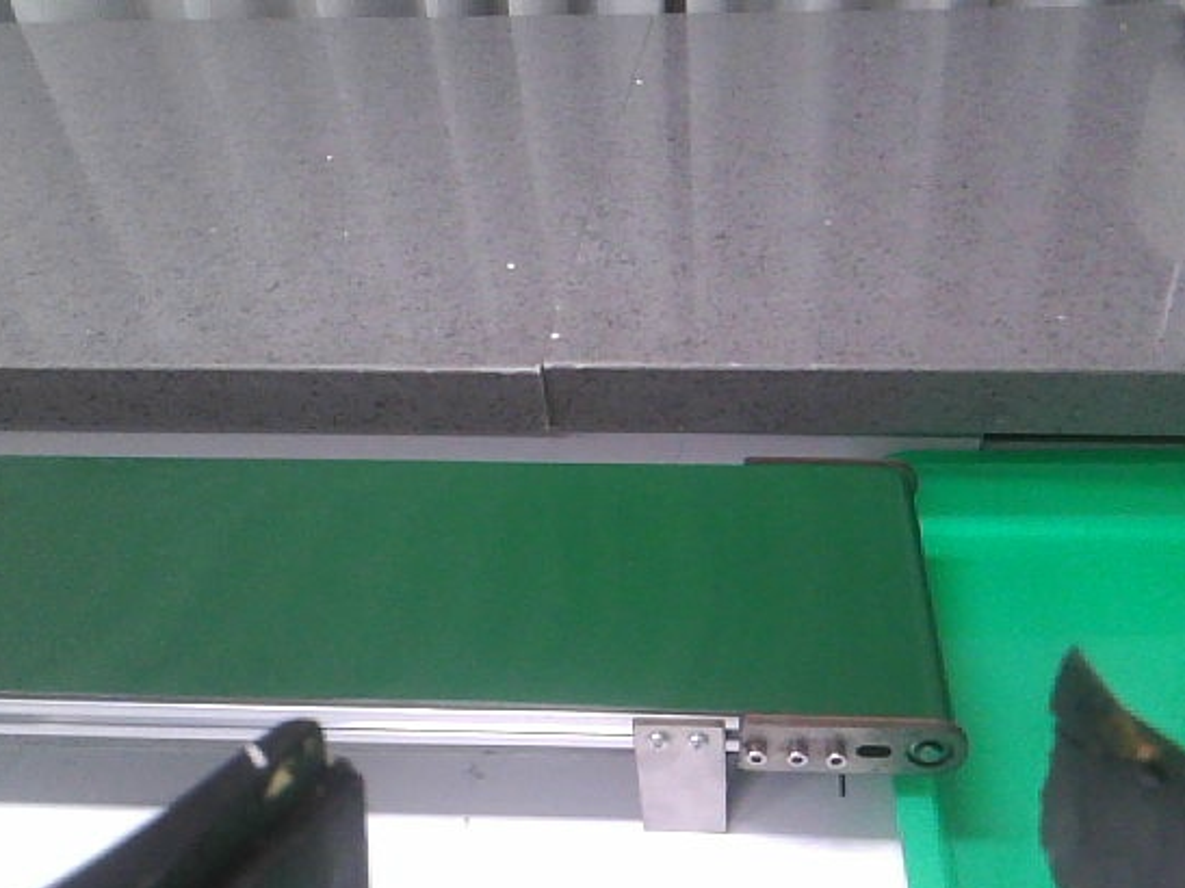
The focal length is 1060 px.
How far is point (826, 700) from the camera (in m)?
0.390
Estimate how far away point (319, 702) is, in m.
0.400
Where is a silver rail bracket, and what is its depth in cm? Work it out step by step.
Pixel: (683, 756)
Edges: (637, 774), (726, 774)
Span in the image = 726 - 637 = 89 px
Actual span ≈ 3.4 cm
Distance from the camera = focal length × actual span / span in the image = 1060 × 3.4 / 89 = 40.5 cm
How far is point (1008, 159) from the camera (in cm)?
71.2
